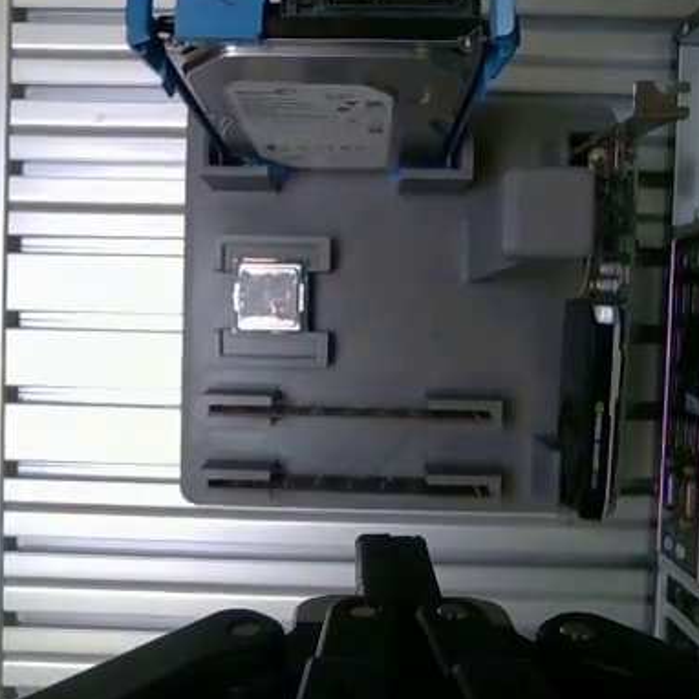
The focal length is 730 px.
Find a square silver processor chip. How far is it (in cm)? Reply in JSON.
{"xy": [269, 286], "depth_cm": 35.3}
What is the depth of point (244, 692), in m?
0.104
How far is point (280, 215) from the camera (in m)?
0.364
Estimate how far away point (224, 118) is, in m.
0.285
